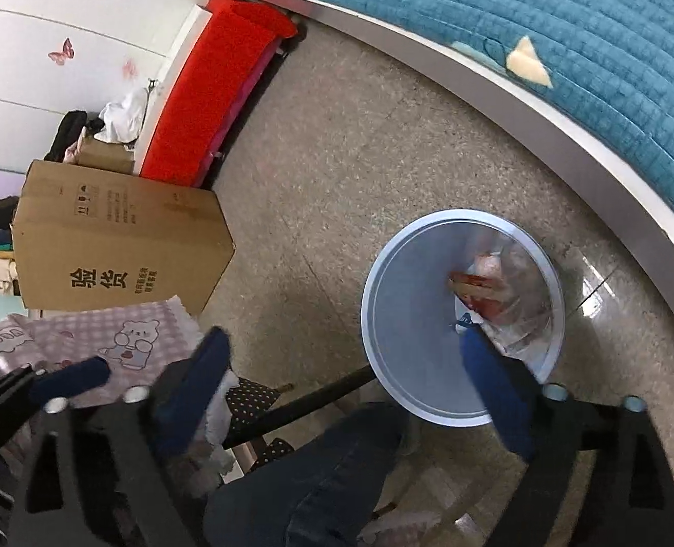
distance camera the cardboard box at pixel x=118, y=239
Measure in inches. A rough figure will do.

It's roughly 32 inches from the lens.

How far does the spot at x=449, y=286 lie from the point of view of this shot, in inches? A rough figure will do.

Looks like 21 inches.

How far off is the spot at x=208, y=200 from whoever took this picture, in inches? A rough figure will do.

The depth is 47 inches.

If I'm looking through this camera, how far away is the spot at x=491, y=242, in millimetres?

Somewhere near 482 millimetres.

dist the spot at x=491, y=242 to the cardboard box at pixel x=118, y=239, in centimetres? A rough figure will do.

Roughly 101 centimetres in a straight line.

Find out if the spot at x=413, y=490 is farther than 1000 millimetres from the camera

nope

